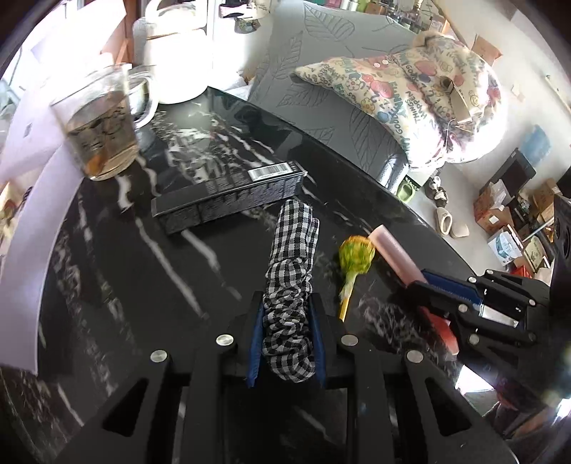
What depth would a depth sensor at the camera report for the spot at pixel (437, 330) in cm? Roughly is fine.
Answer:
14 centimetres.
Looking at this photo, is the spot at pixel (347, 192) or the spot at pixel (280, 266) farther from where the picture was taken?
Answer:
The spot at pixel (347, 192).
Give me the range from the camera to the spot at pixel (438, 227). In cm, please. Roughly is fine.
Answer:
119 centimetres.
